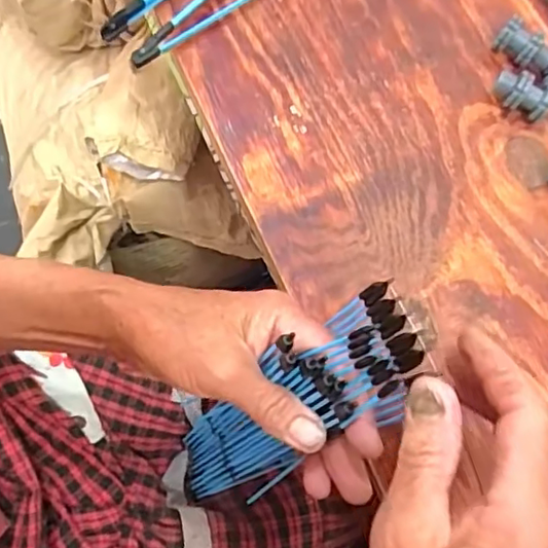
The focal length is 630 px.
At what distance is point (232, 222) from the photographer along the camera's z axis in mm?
743

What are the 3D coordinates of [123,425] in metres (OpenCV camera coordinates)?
(-0.125, 0.126, 0.523)

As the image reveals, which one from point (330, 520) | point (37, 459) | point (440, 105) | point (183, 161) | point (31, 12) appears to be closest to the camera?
point (440, 105)

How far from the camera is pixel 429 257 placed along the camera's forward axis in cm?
37.9

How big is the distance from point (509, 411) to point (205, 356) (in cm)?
13.7

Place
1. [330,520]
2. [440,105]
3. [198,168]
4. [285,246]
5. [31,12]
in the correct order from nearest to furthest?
1. [285,246]
2. [440,105]
3. [330,520]
4. [198,168]
5. [31,12]

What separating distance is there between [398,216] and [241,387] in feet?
0.498

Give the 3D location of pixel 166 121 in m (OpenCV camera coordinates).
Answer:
(-0.111, -0.157, 0.648)

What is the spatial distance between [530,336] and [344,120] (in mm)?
173

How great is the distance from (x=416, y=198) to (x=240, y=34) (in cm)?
15.6

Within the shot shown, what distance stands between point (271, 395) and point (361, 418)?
0.045 meters

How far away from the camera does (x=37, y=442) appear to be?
0.476 meters

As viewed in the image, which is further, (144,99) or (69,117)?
(69,117)

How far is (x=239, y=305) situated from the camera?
32.1 centimetres

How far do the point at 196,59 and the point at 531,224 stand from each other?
0.234 metres

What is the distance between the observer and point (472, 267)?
0.381 meters

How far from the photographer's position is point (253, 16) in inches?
16.26

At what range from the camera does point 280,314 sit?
32.1 centimetres

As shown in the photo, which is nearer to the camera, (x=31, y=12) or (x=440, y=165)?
(x=440, y=165)

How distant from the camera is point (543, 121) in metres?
0.420

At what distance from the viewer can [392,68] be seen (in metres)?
0.418

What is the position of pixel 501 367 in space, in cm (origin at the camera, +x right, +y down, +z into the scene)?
(9.3, 3.8, 26.1)
